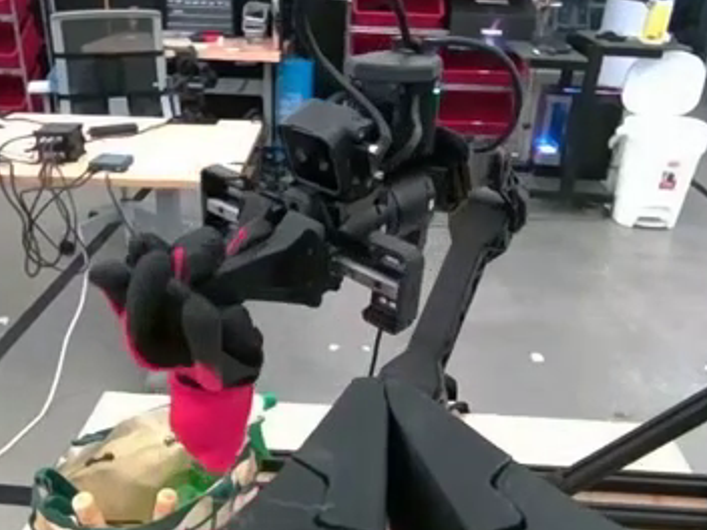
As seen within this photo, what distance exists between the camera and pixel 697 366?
255.9 centimetres

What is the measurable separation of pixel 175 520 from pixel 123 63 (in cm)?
272.1

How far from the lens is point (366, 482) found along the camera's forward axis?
0.226ft

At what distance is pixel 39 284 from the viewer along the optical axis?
2.894m

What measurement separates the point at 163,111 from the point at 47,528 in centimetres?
252.0

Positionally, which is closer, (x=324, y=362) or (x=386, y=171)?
(x=386, y=171)

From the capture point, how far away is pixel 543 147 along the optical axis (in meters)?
4.125

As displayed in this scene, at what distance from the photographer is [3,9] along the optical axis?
4.102m

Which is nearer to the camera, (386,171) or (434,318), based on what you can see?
(386,171)

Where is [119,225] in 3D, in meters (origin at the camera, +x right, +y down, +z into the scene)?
(-1.234, -0.205, 3.382)

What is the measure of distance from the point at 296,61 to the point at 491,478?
4286 millimetres

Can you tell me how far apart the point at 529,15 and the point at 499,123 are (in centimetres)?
69.6

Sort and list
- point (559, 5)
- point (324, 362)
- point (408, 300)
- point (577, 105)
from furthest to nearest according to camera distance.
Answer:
point (559, 5) > point (577, 105) > point (324, 362) > point (408, 300)

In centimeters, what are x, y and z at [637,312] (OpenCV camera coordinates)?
(125.8, 21.2, 292.7)

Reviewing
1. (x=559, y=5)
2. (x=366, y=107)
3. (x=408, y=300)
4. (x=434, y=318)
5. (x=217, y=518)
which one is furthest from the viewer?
(x=559, y=5)

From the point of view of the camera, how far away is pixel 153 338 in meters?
0.341

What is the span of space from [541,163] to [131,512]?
12.897 ft

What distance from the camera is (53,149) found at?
194.4 centimetres

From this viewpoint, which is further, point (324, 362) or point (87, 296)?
point (87, 296)

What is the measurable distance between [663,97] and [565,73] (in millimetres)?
549

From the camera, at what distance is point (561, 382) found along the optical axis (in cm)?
241.7

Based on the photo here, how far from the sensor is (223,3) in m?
4.372

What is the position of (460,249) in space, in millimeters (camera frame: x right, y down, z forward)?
(117, -16, 720)
